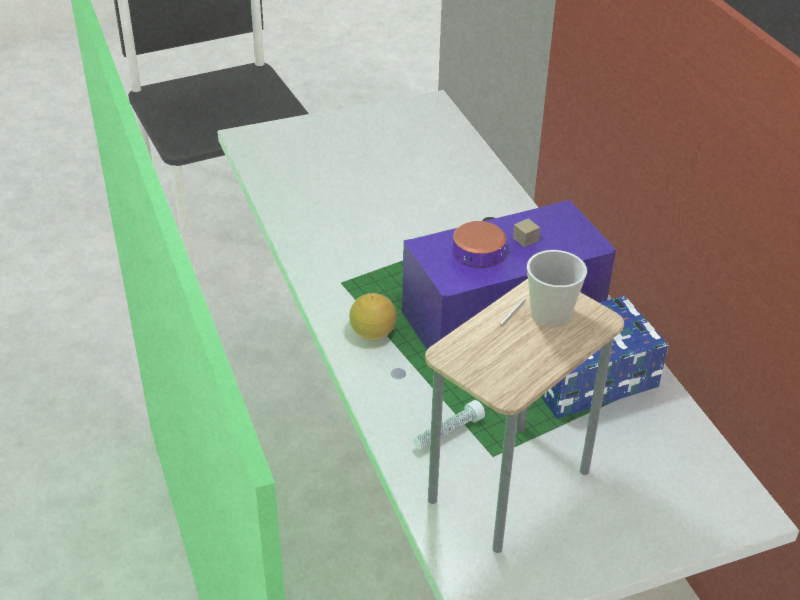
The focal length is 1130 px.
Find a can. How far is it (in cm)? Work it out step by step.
Position in the image: (479, 243)
Edges: (453, 244), (505, 244)
Apparent size = 505 - 453 = 52 px
Physical size ≈ 8.3 cm
Distance from the camera = focal length * physical size / apparent size = 1130 * 8.3 / 52 = 180.4 cm
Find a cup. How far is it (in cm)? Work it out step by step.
Position in the image: (554, 298)
Edges: (557, 250), (557, 326)
Apparent size = 326 - 250 = 76 px
Physical size ≈ 10.0 cm
Distance from the camera = focal length * physical size / apparent size = 1130 * 10.0 / 76 = 148.7 cm
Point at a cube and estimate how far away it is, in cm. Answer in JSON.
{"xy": [526, 232], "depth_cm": 182.9}
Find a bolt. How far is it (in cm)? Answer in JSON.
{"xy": [453, 422], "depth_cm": 172.7}
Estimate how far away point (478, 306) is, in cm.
179.2
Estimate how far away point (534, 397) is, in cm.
138.9
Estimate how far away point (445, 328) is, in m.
1.793
